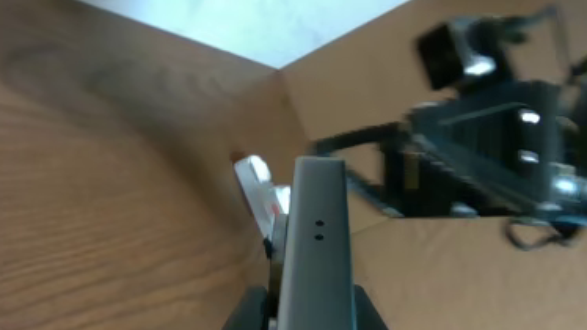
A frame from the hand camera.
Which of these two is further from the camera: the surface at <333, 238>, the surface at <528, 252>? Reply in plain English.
That's the surface at <528, 252>.
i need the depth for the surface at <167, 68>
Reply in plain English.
Close to 68.6 cm.
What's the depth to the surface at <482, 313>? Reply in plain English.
Maybe 104.6 cm.
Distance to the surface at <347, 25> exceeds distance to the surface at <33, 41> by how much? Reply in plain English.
The gap is 59.2 cm.
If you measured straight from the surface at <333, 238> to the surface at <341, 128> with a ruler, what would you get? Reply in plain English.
Approximately 105.7 cm.
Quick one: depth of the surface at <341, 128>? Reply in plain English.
Looks like 113.5 cm.
